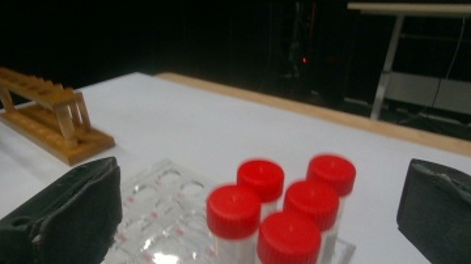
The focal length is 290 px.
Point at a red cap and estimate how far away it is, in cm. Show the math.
Pixel: (288, 242)
Edge pixels: (260, 237), (318, 251)
Apparent size = √((318 - 260)² + (251 - 237)²) = 60 px
True size ≈ 1.9 cm
Depth = focal length · true size / apparent size = 290 · 1.9 / 60 = 9.2 cm
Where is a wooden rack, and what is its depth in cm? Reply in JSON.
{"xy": [59, 116], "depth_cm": 34.1}
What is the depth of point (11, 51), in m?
0.991
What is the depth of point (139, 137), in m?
0.425
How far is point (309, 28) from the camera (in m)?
2.000
